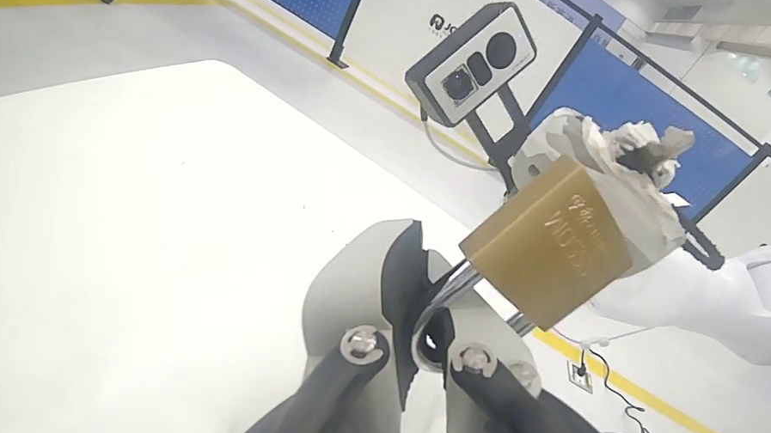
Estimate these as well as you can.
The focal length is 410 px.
Could you tell me whether the brass lock would fit into a gap 2 inches wide? yes
For this image, determine the depth of the brass lock. Use inches. Roughly is fine. Don't use digits. five inches
